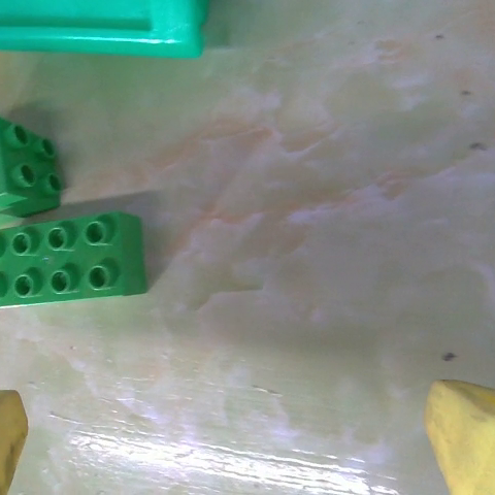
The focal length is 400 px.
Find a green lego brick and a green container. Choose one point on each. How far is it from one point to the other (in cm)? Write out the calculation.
Green lego brick: pixel (88, 257), depth ≈ 14.8 cm
Green container: pixel (157, 28), depth ≈ 13.2 cm
Difference across the image ≈ 8.1 cm
Depth difference = 14.8 − 13.2 = 1.6 cm
Total distance = √(difference across the image² + depth difference²) = √(8.1² + 1.6²) = 8.3 cm
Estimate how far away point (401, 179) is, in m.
0.14
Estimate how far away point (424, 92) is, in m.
0.14
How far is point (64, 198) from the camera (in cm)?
17.5
